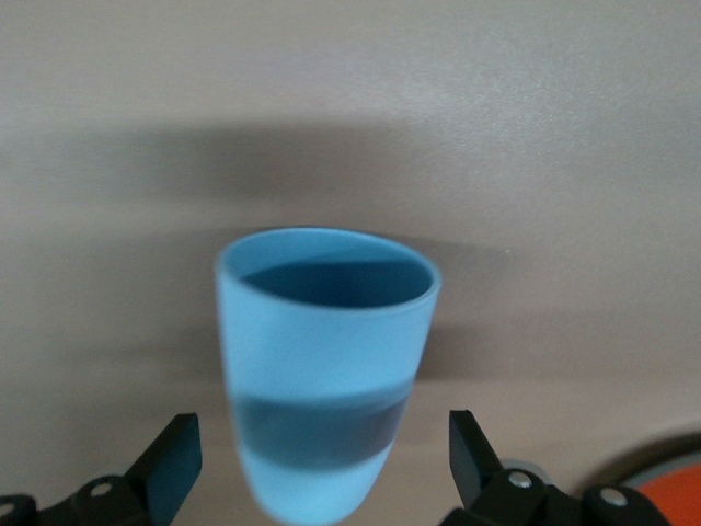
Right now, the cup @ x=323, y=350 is 4.7 cm from the gripper tips.
